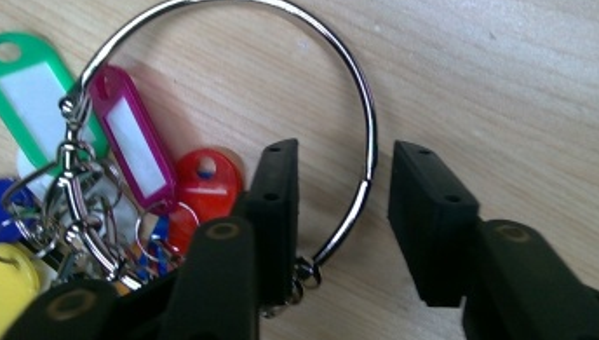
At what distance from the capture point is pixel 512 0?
0.10 metres

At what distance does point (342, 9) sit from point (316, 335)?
103 mm

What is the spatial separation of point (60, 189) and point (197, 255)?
69mm

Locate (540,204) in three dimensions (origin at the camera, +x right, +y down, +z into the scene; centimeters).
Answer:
(7.3, 1.1, 11.2)

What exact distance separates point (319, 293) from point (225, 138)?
0.06m

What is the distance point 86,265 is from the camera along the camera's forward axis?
0.11 metres

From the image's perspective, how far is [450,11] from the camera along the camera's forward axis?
0.11 m

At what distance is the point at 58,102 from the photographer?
10.7 cm

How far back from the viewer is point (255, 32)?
113 mm

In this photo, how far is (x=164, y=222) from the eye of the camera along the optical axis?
0.386 feet

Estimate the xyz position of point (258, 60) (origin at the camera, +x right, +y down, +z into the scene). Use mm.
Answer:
(-12, -33, 114)

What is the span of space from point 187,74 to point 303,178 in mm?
48

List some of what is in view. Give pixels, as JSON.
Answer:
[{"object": "large metal key ring", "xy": [234, 2]}]

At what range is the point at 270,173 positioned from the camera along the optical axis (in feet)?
0.27

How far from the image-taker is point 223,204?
0.12m
